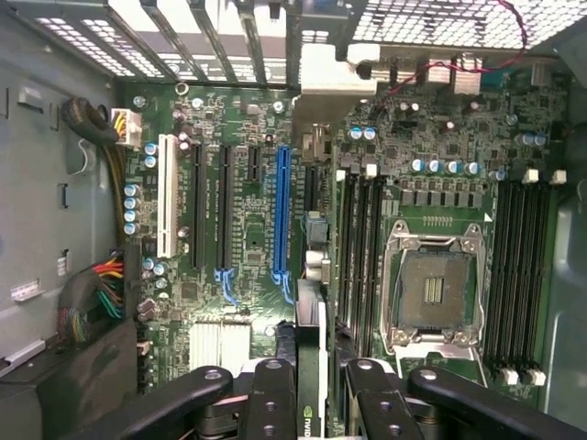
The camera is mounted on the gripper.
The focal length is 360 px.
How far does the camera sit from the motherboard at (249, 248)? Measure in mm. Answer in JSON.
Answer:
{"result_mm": 267}
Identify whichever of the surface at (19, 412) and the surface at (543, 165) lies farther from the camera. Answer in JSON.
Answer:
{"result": "surface at (543, 165)"}
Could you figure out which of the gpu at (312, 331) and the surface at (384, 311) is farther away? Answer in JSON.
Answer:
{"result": "surface at (384, 311)"}
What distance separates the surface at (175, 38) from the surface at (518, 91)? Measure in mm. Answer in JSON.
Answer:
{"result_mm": 236}
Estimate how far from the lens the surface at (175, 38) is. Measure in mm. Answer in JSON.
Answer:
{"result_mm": 183}
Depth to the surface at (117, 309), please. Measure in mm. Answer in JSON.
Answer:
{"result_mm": 245}
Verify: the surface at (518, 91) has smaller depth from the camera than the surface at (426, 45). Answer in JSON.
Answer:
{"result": false}
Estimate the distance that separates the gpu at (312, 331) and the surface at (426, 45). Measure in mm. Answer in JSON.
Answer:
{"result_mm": 191}
